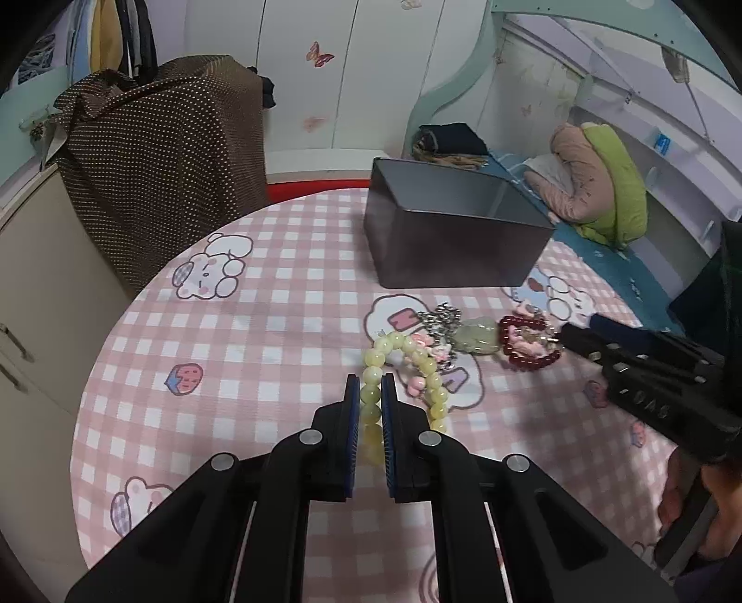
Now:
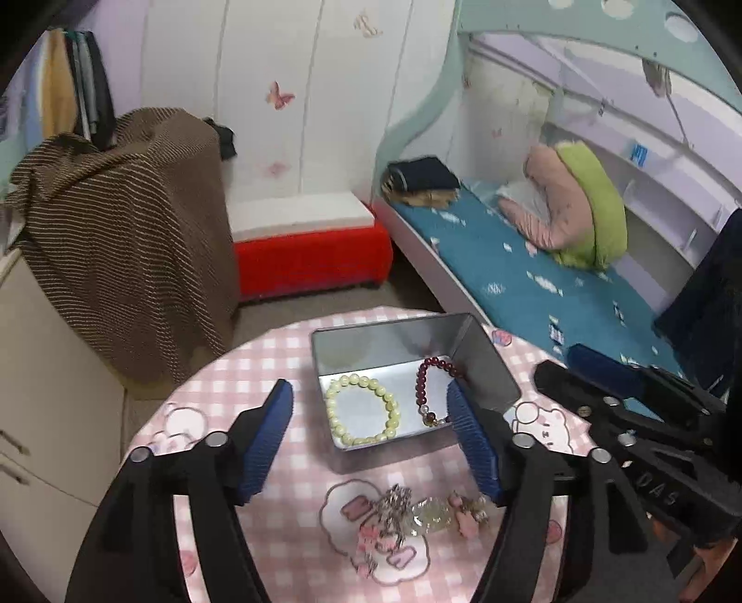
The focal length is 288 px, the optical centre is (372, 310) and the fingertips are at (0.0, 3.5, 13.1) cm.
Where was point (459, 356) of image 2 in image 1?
[496, 220]
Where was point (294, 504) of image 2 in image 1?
[338, 309]
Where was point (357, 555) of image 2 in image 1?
[404, 367]
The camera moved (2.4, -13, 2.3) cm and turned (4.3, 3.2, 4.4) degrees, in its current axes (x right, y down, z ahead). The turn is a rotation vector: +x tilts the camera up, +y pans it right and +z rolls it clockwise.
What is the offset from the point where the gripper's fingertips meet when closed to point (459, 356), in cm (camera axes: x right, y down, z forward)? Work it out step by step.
Same point in image 1: (496, 220)
Lens distortion: too large to triangulate
Depth ≈ 27.6 cm
Right of the camera ≈ 8.6 cm
Down from the camera ≈ 4.5 cm
Offset = (right, down, depth) − fingertips = (8.6, 4.5, 27.6) − (0.0, 3.5, 13.1) = (8.6, 1.0, 14.5) cm
Between the fingers? no
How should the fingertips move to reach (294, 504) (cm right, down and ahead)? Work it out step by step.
Same point in image 1: (338, 309)
Lens distortion: too large to triangulate
Depth ≈ 17.5 cm
Right of the camera ≈ -5.9 cm
Down from the camera ≈ 14.6 cm
Offset = (right, down, depth) − fingertips = (-5.9, 14.6, 17.5) − (0.0, 3.5, 13.1) = (-5.9, 11.1, 4.4) cm
Between the fingers? no
